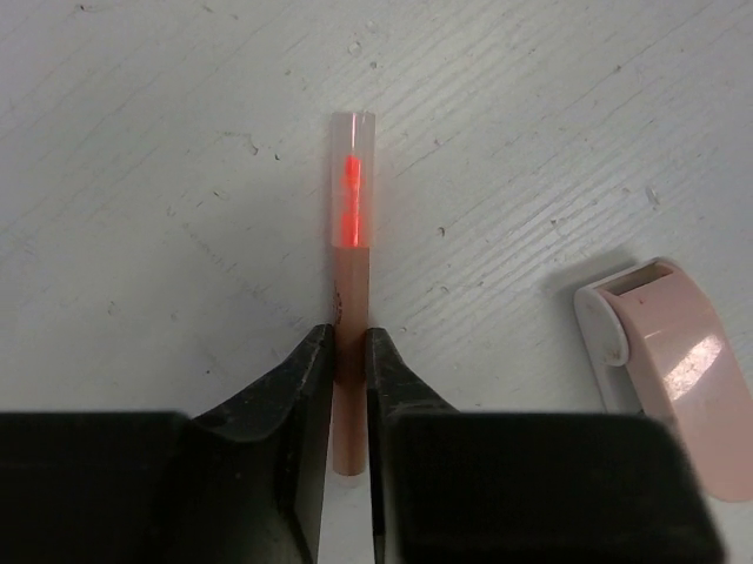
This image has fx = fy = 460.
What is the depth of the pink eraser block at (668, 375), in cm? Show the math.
Actual span: about 6.6 cm
Edge pixels: (625, 271), (719, 498)
Span in pixels = sqrt((719 - 625)^2 + (498 - 271)^2) = 246 px
Depth = focal length * actual span / span in pixels = 460 * 6.6 / 246 = 12.3 cm
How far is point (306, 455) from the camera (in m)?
0.082
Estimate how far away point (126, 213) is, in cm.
13.9
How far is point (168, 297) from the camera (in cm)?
14.5
